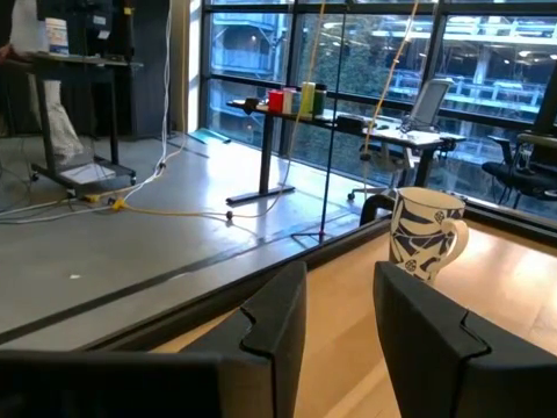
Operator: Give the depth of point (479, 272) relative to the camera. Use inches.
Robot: 21.2 in.
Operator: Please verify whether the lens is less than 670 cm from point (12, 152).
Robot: Yes.
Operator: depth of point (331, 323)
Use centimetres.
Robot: 39.6 cm.
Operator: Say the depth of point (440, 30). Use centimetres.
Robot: 312.3 cm.
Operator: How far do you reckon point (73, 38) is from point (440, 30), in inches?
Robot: 112.7 in.
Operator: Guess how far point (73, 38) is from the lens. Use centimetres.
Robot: 269.6 cm.
